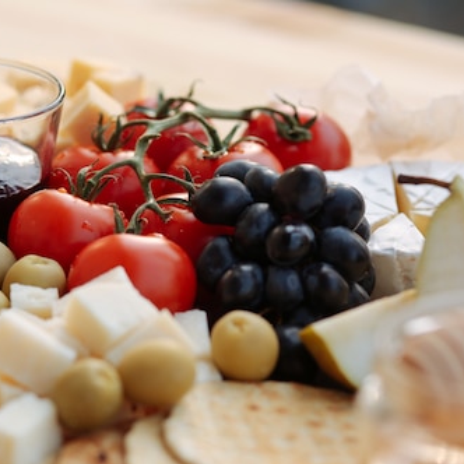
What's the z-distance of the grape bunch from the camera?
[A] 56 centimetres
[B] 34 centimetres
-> A
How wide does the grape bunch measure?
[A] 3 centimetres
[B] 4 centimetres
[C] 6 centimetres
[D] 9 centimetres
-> C
